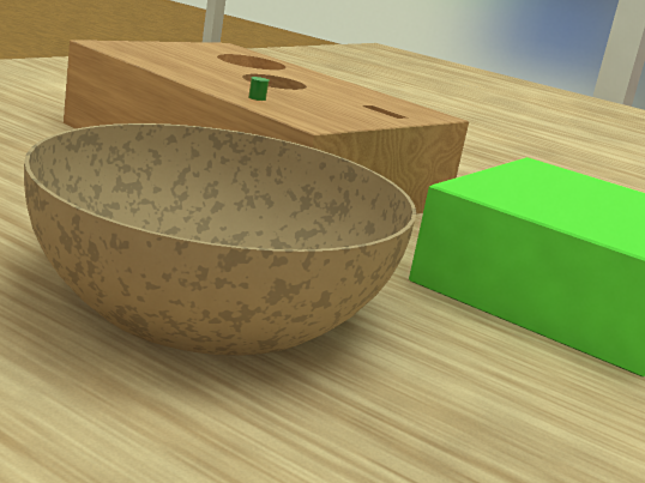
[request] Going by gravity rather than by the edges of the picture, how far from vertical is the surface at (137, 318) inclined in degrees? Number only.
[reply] 37
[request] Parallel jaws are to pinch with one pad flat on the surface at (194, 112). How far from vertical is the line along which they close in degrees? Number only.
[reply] 90
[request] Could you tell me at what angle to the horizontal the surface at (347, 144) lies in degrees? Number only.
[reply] 90
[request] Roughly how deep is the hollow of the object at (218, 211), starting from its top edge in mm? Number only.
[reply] 42
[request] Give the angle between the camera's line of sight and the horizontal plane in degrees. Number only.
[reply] 20
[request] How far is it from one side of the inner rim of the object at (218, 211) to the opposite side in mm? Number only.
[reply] 125
